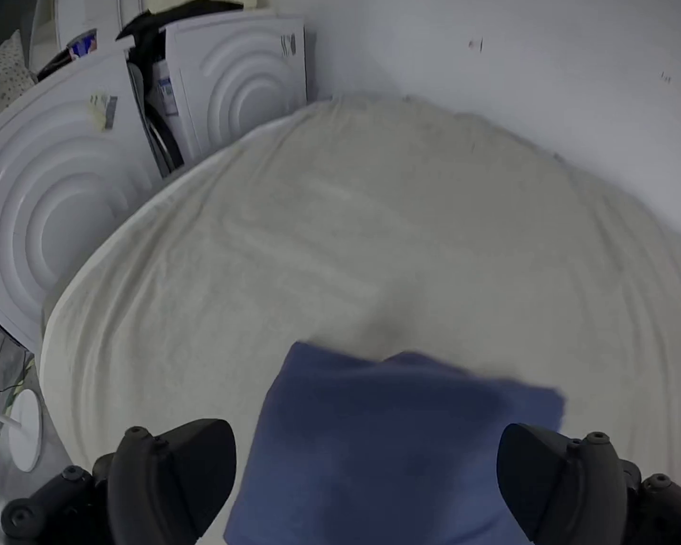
<question>The spot at [502, 179] or the spot at [333, 61]: which one is nearer the camera?</question>
<answer>spot at [502, 179]</answer>
<question>Depth to the spot at [585, 394], please. Report lengths in inches.</question>
<answer>6.9</answer>
<question>Check which of the spot at [560, 244] and the spot at [257, 86] is farther from the camera.</question>
<answer>spot at [257, 86]</answer>
<question>In this image, is the spot at [250, 346] over 4 inches away from the camera?</question>
<answer>Yep</answer>
<question>The spot at [499, 366] to the spot at [502, 179], how far? Report lengths in inches.</question>
<answer>14.8</answer>
